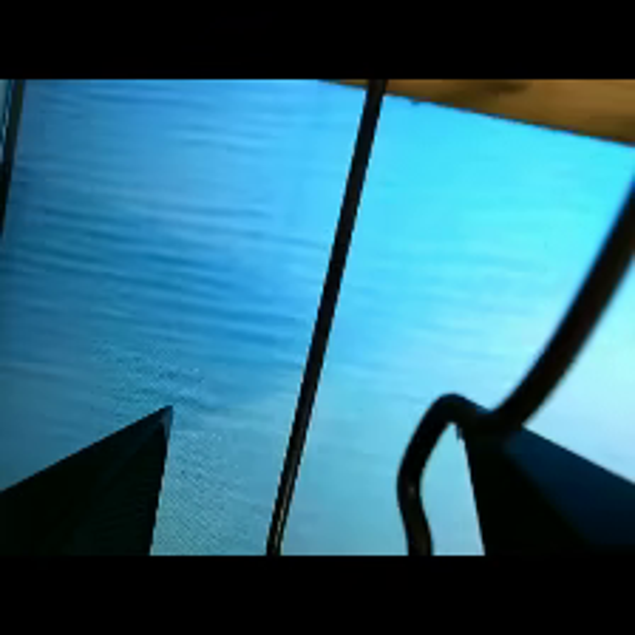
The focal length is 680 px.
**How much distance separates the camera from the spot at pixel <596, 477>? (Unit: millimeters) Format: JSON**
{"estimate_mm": 84}

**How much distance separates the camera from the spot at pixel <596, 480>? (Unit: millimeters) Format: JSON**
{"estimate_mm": 84}

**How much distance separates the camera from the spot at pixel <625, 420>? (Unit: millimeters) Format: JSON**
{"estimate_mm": 168}

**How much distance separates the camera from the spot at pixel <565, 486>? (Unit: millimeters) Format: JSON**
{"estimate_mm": 83}

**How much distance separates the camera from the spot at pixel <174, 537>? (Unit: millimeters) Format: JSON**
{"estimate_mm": 211}

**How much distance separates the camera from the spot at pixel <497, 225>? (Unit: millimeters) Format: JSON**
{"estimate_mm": 168}

